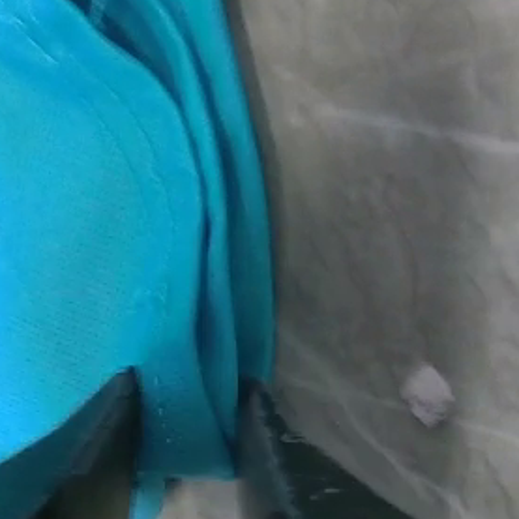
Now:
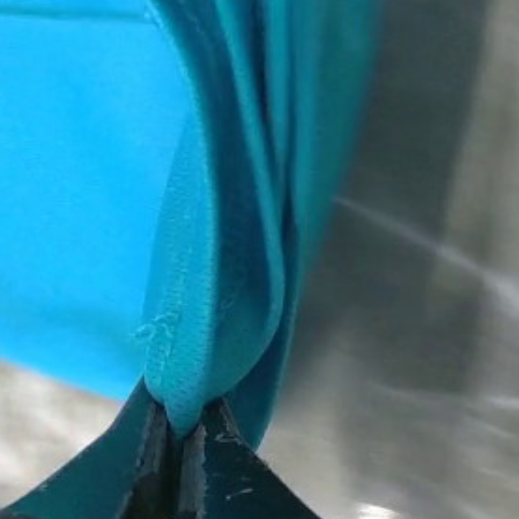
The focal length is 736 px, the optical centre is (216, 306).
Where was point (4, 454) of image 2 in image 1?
out of view
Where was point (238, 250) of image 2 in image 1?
moved
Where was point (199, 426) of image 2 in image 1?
on the gripper
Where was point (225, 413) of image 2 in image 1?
on the gripper
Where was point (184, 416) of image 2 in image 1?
on the gripper
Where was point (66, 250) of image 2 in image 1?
out of view
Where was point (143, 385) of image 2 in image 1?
on the gripper
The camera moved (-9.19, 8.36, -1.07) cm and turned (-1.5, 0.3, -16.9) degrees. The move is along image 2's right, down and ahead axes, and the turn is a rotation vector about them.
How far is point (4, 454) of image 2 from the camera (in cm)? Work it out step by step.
Match in image 1: out of view, so can't triangulate
Depth ≈ 24.8 cm
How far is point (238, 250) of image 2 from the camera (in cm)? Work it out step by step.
Match in image 1: it moved, so can't triangulate
Depth ≈ 13.2 cm
